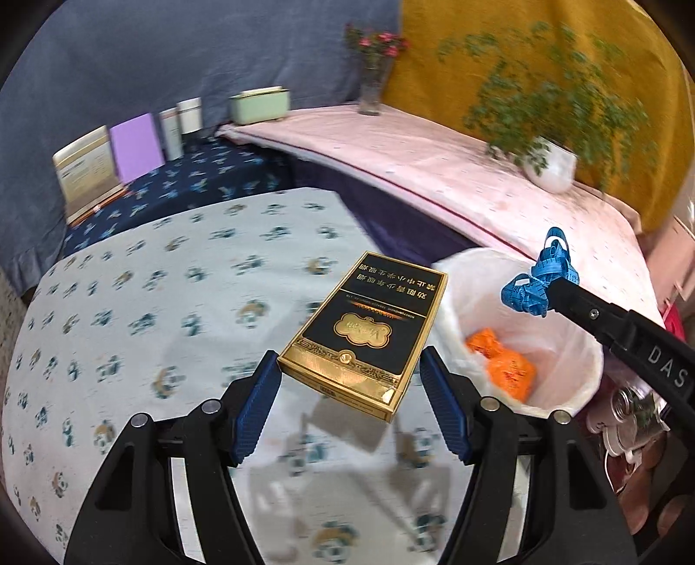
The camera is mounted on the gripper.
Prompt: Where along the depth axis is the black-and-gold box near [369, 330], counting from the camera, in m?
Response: ~0.120 m

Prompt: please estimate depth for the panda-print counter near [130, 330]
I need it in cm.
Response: ~23.0 cm

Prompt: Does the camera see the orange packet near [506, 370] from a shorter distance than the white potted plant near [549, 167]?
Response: Yes

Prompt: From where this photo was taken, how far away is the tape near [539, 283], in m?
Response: ~0.128 m

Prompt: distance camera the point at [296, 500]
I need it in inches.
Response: ~5.7 in

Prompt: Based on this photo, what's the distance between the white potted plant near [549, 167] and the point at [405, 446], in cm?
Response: ~71.2 cm

